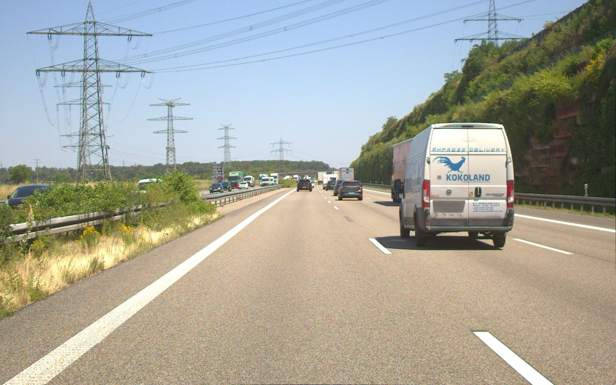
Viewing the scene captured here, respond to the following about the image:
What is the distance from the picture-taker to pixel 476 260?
20284 mm

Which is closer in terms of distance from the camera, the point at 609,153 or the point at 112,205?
the point at 112,205

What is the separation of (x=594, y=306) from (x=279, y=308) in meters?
3.83

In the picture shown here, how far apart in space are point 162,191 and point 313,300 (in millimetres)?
21800

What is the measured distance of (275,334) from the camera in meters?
10.6

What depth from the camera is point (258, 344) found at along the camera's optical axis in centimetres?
1003

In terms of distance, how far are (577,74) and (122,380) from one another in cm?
6302

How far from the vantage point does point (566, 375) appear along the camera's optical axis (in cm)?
847

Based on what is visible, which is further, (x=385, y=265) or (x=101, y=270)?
(x=385, y=265)

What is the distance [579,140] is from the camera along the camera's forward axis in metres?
67.4

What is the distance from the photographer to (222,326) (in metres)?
11.1

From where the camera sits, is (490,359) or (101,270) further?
(101,270)

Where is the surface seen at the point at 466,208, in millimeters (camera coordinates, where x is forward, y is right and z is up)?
(22483, 3273, -394)

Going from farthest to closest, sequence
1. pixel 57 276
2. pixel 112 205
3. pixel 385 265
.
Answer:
pixel 112 205 → pixel 385 265 → pixel 57 276

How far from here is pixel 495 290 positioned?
49.7 feet

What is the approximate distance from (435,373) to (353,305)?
4.60m

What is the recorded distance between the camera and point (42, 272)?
15825 mm

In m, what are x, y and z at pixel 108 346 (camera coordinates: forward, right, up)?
(9.79, -1.76, -1.40)

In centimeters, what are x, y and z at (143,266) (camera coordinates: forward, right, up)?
(1859, -275, -131)

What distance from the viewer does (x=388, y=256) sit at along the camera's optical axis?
21.5 m

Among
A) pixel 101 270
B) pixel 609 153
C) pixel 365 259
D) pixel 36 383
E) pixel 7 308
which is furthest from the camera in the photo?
pixel 609 153

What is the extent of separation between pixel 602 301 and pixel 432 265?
19.1ft

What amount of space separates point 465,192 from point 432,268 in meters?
4.03
